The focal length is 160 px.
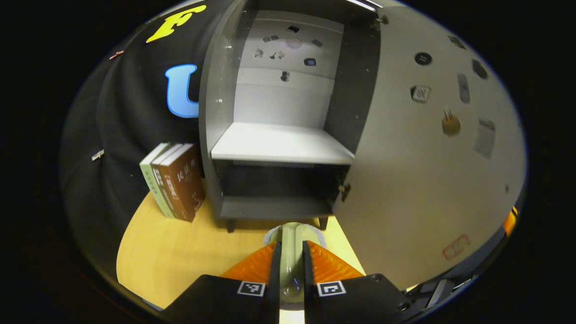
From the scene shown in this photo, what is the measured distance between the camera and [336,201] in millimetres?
426

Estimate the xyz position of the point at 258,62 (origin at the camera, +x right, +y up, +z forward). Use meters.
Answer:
(-0.106, 0.400, 0.446)

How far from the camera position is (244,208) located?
40.2 centimetres

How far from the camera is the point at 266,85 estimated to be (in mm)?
494

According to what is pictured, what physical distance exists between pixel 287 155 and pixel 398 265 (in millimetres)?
349

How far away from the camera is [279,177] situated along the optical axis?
56.6 cm

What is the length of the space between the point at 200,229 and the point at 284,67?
27.33 inches

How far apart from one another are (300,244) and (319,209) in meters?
0.334

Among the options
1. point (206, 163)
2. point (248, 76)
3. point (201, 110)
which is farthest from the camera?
point (248, 76)

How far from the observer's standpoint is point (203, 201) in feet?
1.771

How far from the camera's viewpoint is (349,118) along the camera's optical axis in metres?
0.413

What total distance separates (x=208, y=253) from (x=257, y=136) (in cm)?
42.1

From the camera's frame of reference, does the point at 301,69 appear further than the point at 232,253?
Yes

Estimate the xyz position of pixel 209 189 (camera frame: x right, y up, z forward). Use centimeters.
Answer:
(-18.7, -7.3, 33.5)

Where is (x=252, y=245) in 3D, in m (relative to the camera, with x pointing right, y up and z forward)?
(-0.111, -0.289, 0.407)

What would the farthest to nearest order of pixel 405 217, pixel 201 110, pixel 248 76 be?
1. pixel 248 76
2. pixel 201 110
3. pixel 405 217

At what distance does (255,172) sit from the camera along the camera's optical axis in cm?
57.2

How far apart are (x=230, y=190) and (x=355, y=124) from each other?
16.73 inches

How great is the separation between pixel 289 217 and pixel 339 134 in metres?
0.325

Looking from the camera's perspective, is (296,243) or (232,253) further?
(232,253)

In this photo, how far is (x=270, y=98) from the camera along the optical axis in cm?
52.4

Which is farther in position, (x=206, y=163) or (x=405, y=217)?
(x=206, y=163)

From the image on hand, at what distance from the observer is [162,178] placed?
1.117 feet
